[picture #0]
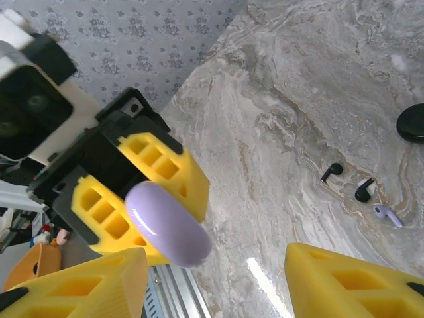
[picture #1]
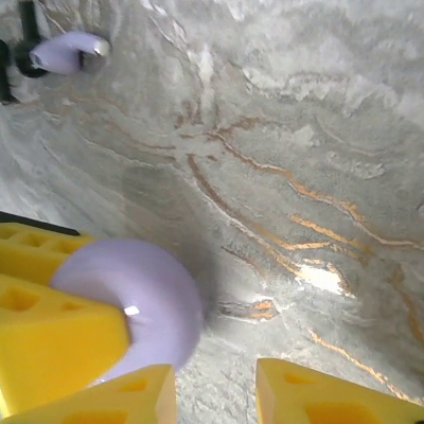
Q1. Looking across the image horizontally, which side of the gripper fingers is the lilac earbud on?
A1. Left.

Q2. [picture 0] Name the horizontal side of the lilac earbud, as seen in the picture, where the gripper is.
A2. Left.

